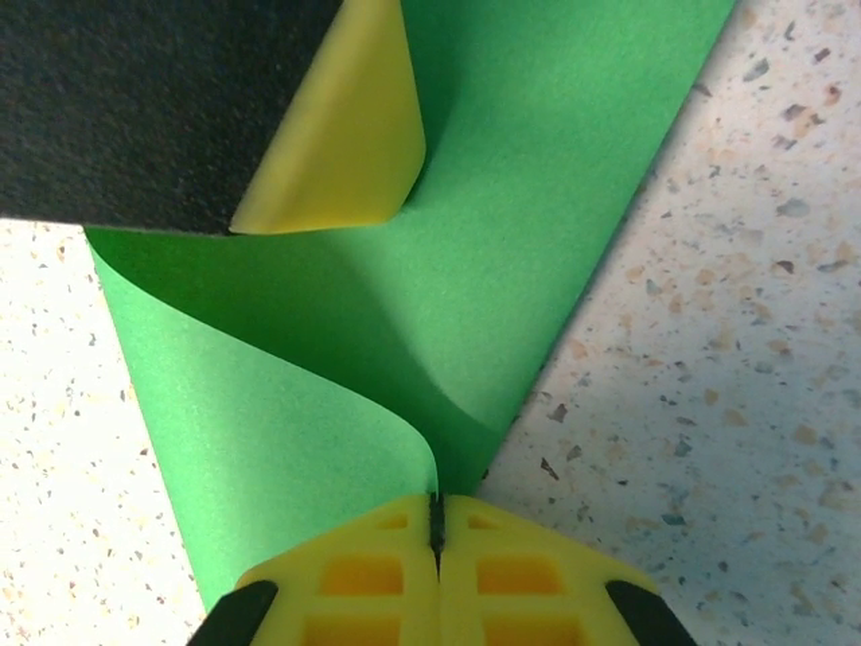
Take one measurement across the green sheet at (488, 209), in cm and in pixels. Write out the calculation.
Physical span: about 12.6 cm
Endpoints: (157, 449), (708, 50)
Span in the image = sqrt((708 - 157)^2 + (449 - 50)^2) = 680 px
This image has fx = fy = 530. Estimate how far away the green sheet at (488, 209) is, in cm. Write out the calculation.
Distance from the camera = focal length * physical span / span in the image = 530 * 12.6 / 680 = 9.8 cm
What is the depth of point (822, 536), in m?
0.08
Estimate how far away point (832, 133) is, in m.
0.07
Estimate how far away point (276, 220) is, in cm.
6.4
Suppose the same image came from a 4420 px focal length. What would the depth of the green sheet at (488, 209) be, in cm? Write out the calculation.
Distance from the camera = focal length * physical span / span in the image = 4420 * 12.6 / 680 = 81.9 cm
